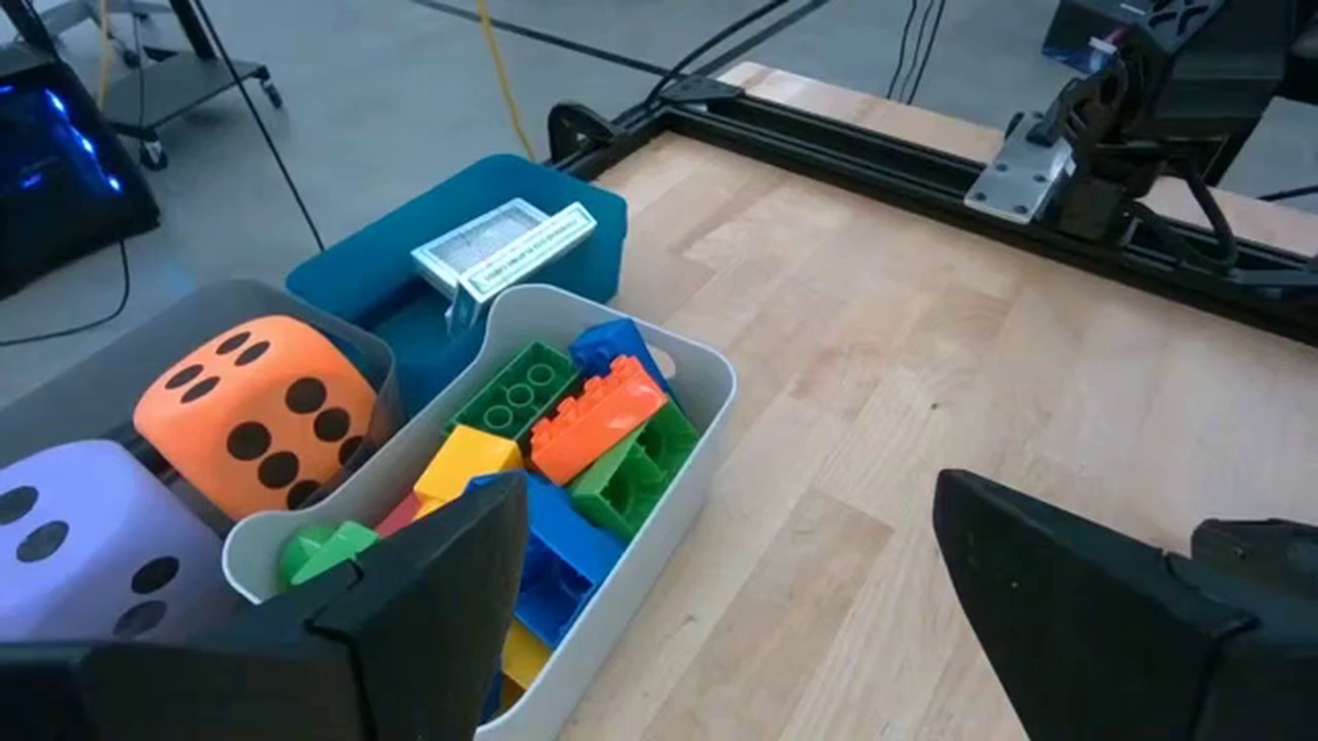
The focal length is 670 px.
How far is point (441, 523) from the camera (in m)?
0.085
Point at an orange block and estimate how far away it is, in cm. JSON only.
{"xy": [620, 400], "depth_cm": 29.4}
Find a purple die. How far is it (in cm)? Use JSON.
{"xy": [112, 575], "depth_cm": 24.6}
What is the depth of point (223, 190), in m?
2.158
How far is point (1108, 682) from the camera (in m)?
0.070
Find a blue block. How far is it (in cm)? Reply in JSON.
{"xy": [610, 340], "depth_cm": 32.4}
